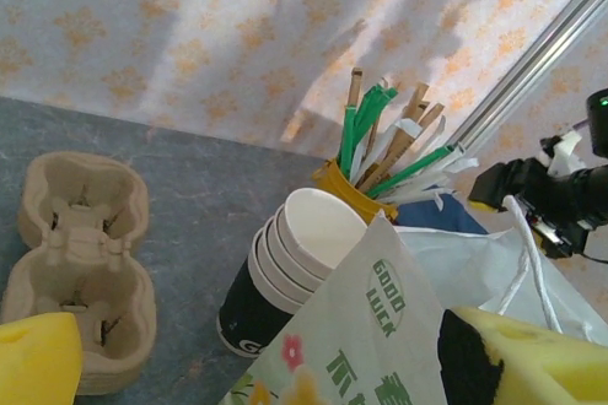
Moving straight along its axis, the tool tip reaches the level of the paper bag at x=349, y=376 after 0.106 metres.
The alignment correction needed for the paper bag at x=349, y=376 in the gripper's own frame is 0.048 metres to the right and 0.139 metres down.
